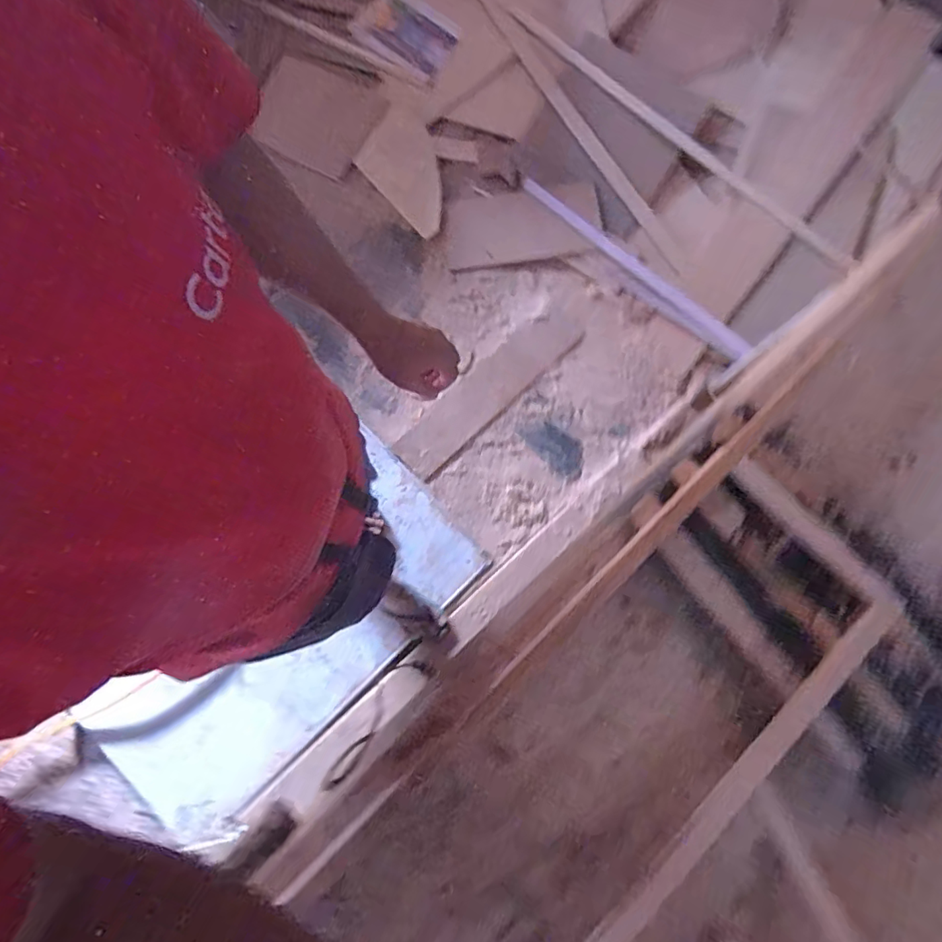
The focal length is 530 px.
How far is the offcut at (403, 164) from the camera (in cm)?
160.4
